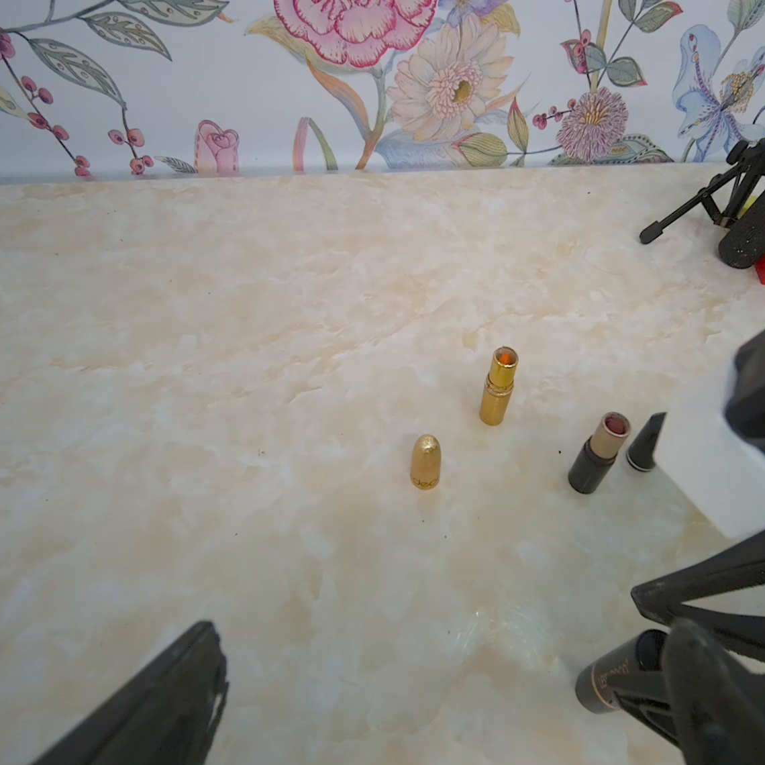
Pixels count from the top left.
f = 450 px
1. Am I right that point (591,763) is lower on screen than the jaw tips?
yes
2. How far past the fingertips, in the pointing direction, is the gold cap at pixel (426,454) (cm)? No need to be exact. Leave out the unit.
16
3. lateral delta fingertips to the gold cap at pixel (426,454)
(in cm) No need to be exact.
1 to the left
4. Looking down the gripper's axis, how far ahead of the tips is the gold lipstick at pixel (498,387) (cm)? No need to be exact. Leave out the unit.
20
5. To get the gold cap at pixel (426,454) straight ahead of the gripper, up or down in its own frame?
down
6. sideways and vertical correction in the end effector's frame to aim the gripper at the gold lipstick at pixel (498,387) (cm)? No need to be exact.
3 to the right and 4 down
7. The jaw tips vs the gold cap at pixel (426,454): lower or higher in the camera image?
lower
